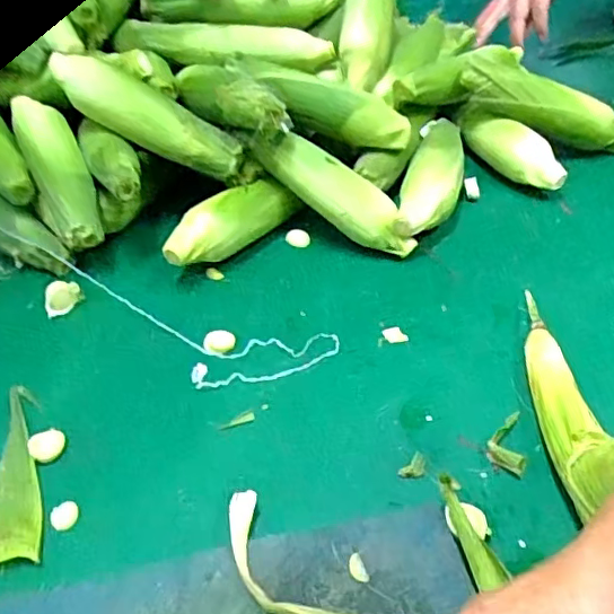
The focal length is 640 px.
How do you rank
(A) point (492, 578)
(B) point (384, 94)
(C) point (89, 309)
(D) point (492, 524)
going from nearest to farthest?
(A) point (492, 578) → (D) point (492, 524) → (C) point (89, 309) → (B) point (384, 94)

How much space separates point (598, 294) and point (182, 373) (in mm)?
400

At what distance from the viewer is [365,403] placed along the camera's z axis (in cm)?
53.5

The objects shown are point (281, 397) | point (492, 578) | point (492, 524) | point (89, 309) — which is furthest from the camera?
point (89, 309)

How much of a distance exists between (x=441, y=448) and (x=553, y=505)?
88mm

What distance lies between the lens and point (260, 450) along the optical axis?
1.649ft

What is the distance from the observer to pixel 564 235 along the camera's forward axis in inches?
26.90

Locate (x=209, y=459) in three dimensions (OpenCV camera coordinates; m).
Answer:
(-0.076, 0.120, 0.499)

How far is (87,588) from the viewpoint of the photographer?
0.42m

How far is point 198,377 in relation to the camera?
0.56 m

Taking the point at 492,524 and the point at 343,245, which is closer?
the point at 492,524

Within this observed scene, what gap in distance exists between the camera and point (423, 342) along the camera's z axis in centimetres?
58.0

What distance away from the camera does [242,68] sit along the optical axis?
737 mm

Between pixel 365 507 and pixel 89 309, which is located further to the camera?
pixel 89 309

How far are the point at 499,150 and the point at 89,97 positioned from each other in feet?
1.54

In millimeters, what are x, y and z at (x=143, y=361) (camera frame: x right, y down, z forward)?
(-149, 50, 584)

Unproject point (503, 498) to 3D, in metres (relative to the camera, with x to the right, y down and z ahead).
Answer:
(0.142, 0.138, 0.462)

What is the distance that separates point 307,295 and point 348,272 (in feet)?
0.18

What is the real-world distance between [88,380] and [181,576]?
21.4cm

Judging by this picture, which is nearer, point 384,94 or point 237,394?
point 237,394

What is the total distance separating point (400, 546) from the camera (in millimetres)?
425

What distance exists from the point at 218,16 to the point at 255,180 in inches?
8.61

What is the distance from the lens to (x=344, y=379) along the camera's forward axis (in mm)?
557
